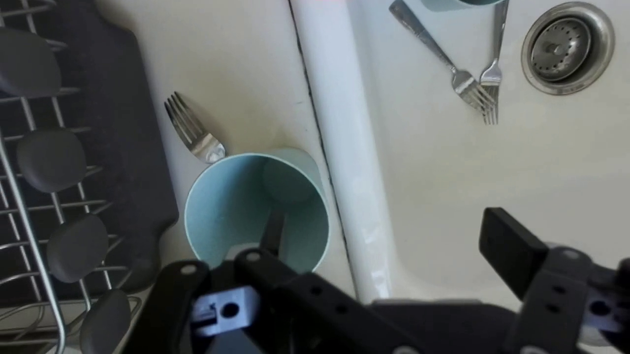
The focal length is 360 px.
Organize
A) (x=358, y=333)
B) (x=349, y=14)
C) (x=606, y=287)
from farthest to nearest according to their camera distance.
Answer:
(x=349, y=14)
(x=606, y=287)
(x=358, y=333)

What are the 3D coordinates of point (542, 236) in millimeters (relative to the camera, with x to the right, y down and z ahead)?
(307, 77, 493)

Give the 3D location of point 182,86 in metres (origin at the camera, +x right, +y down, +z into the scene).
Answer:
(-0.121, -0.084, 0.323)

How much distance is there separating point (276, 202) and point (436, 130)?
0.267 m

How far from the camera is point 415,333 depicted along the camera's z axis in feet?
0.278

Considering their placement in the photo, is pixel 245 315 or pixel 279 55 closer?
pixel 245 315

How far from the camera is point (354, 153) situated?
0.310 meters

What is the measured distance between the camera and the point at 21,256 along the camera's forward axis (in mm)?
322

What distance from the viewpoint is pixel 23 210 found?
0.779 ft

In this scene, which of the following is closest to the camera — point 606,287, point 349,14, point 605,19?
point 606,287

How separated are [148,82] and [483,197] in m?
0.432

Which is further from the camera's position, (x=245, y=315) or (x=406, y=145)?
(x=406, y=145)

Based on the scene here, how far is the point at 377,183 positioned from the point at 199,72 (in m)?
0.185

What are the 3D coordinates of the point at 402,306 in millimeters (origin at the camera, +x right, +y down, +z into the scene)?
(22, 33, 95)

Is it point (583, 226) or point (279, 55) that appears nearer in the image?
point (279, 55)

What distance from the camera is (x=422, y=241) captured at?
502 millimetres

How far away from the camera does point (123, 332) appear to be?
0.273 metres

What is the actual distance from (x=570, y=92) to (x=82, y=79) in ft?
1.793

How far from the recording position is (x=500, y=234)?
0.144 meters

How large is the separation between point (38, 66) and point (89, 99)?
0.165 feet

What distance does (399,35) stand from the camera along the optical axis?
46.5cm

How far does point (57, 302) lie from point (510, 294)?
37.8cm

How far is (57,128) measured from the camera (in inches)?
9.33
